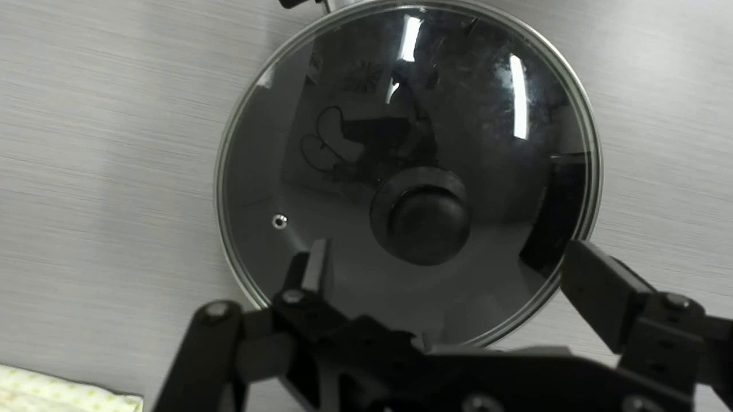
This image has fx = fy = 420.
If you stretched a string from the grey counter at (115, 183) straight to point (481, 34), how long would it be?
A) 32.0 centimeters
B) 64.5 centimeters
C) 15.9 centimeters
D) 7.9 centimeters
A
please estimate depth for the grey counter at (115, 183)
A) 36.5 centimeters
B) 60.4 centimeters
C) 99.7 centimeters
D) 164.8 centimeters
A
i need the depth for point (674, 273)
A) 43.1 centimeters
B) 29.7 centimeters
A
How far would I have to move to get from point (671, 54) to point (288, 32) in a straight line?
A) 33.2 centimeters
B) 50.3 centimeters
A
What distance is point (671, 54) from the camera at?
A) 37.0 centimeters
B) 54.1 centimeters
A
